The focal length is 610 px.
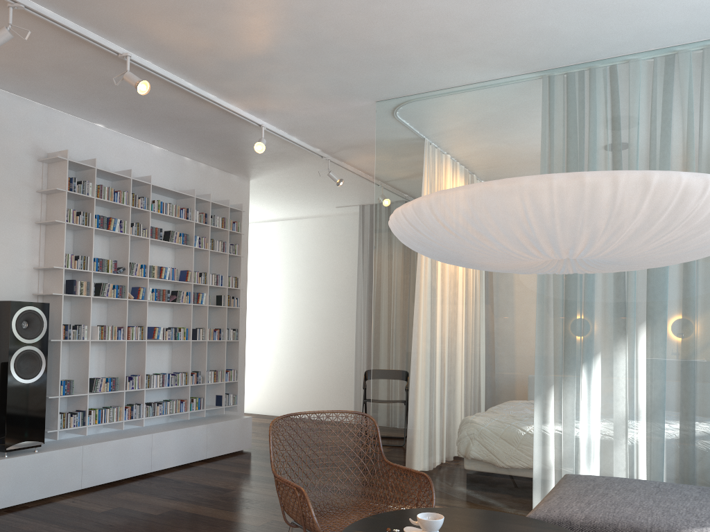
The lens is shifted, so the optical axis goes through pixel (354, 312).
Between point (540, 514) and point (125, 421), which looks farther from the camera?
point (125, 421)

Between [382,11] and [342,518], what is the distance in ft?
8.57

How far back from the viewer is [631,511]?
2535mm

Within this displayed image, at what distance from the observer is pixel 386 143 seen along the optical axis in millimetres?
4242

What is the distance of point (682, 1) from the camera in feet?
9.71

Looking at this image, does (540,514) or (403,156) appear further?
(403,156)

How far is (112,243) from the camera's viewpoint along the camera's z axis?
4.97 meters

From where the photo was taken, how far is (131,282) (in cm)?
514

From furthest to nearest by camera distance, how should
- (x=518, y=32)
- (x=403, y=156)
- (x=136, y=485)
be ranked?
1. (x=136, y=485)
2. (x=403, y=156)
3. (x=518, y=32)

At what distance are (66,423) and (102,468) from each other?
42cm

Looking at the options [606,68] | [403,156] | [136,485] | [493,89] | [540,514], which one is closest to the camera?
[540,514]

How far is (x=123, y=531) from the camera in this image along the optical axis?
3.51 metres

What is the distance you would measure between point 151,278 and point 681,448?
401 centimetres

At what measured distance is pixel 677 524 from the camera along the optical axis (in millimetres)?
2391

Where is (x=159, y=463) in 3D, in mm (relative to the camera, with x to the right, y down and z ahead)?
(-1587, 1234, 4985)

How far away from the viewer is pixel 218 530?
356 cm

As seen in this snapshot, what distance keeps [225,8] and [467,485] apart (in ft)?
10.0

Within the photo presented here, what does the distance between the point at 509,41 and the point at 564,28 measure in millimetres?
293

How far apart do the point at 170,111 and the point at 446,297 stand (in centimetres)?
247

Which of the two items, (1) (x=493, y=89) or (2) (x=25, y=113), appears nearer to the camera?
(1) (x=493, y=89)

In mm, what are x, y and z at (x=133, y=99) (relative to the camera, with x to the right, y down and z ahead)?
(-1567, -1506, 4338)

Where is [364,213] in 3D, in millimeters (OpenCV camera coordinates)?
(117, -1239, 7662)

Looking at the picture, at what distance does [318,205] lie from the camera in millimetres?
7775
